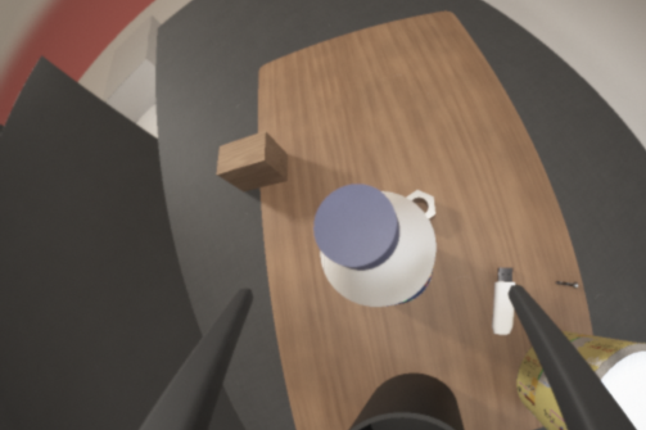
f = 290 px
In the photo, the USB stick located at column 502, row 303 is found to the right of the gripper.
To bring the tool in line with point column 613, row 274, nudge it right.
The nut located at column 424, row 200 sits 6 in from the gripper's fingertips.
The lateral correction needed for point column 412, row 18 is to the right.
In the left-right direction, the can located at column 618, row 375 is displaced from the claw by 5 in to the right.
